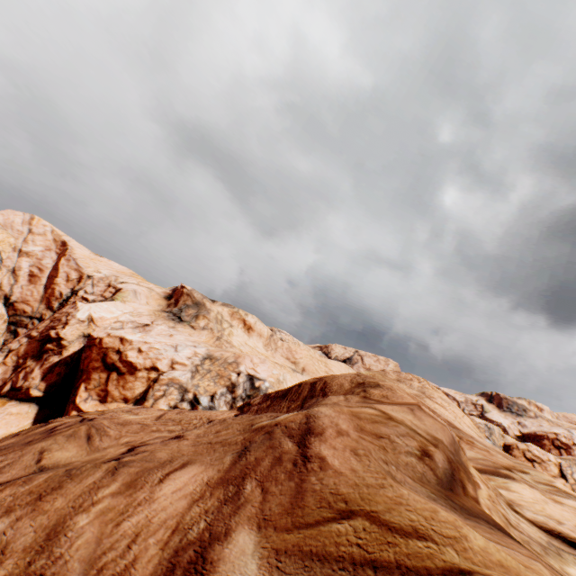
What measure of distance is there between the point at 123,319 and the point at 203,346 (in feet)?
30.9

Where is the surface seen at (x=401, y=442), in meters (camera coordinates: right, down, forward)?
(2.55, 3.46, 6.46)

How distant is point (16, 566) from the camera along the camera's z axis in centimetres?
374

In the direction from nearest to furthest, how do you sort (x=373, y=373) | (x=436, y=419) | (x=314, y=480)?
1. (x=314, y=480)
2. (x=436, y=419)
3. (x=373, y=373)

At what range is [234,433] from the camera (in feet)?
24.1

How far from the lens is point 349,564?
140 inches

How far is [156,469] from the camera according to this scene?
5469 millimetres

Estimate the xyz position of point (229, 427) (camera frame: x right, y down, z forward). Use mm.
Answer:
(-1569, 3759, 7785)

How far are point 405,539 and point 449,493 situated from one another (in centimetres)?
268

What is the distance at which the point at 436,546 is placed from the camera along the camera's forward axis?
11.6 feet

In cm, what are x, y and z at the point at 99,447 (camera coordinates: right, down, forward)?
(-478, 405, 731)

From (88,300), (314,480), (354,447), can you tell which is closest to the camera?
(314,480)

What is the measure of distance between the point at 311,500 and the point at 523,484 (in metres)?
6.57

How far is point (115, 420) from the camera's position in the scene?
8.77m

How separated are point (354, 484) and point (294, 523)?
3.50 ft

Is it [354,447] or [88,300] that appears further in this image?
[88,300]

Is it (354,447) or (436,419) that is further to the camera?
(436,419)

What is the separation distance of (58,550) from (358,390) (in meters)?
8.75

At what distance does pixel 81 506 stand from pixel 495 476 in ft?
30.8

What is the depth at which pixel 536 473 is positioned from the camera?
344 inches

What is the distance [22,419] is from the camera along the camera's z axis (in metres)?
22.4

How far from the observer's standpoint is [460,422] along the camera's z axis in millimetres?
12984

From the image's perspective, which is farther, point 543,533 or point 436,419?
point 436,419
